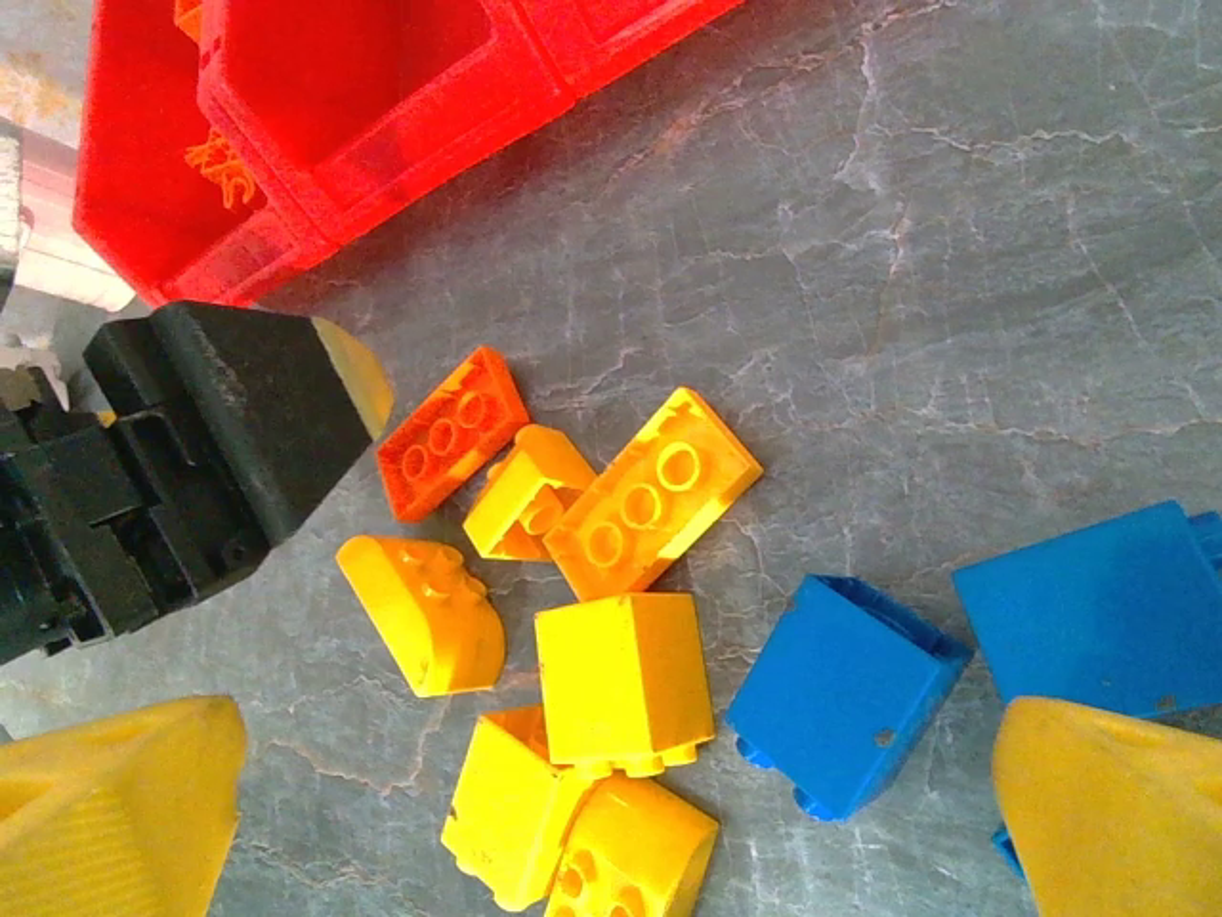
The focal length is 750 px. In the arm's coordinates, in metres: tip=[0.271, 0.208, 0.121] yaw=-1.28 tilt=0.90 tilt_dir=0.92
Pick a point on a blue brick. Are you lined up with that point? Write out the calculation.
Blue brick: pixel (846, 686)
Where the gripper would land if lowered straight down: (837, 691)
Offset right in the image ≈ 0.002 m
Offset up in the image ≈ 0.001 m
Image right, in the arm's axes = (cos(yaw), sin(yaw)) = (cos(-1.28), sin(-1.28)) = (0.287, -0.958)
Image up, in the arm's axes = (-sin(yaw), cos(yaw)) = (0.958, 0.287)
Move = offset right * image right + offset up * image up = 0.002 * (0.287, -0.958) + 0.001 * (0.958, 0.287) = (0.002, -0.002) m
Target = tip + move = (0.271, 0.208) + (0.002, -0.002) = (0.273, 0.206) m
Length of the move = sqrt(0.002^2 + (-0.002)^2) = 0.003 m
Lined up (within 0.02 m)? 0.003 < 0.02, so yes
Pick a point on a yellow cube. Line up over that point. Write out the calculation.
Yellow cube: pixel (621, 660)
Where the gripper would land if lowered straight down: (837, 691)
Offset right in the image ≈ -0.054 m
Offset up in the image ≈ 0.005 m
Image right, in the arm's axes = (cos(yaw), sin(yaw)) = (cos(-1.28), sin(-1.28)) = (0.287, -0.958)
Image up, in the arm's axes = (-sin(yaw), cos(yaw)) = (0.958, 0.287)
Move = offset right * image right + offset up * image up = -0.054 * (0.287, -0.958) + 0.005 * (0.958, 0.287) = (-0.011, 0.053) m
Target = tip + move = (0.271, 0.208) + (-0.011, 0.053) = (0.260, 0.261) m
Length of the move = sqrt((-0.011)^2 + 0.053^2) = 0.054 m
Lined up to begin with (within 0.02 m)? 0.054 >= 0.02, so no
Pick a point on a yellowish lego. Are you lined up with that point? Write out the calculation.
Yellowish lego: pixel (434, 619)
Where the gripper would land if lowered straight down: (837, 691)
Offset right in the image ≈ -0.126 m
Offset up in the image ≈ 0.016 m
Image right, in the arm's axes = (cos(yaw), sin(yaw)) = (cos(-1.28), sin(-1.28)) = (0.287, -0.958)
Image up, in the arm's axes = (-sin(yaw), cos(yaw)) = (0.958, 0.287)
Move = offset right * image right + offset up * image up = -0.126 * (0.287, -0.958) + 0.016 * (0.958, 0.287) = (-0.021, 0.125) m
Target = tip + move = (0.271, 0.208) + (-0.021, 0.125) = (0.250, 0.333) m
Length of the move = sqrt((-0.021)^2 + 0.125^2) = 0.127 m
Lined up (within 0.02 m)? 0.127 >= 0.02, so no
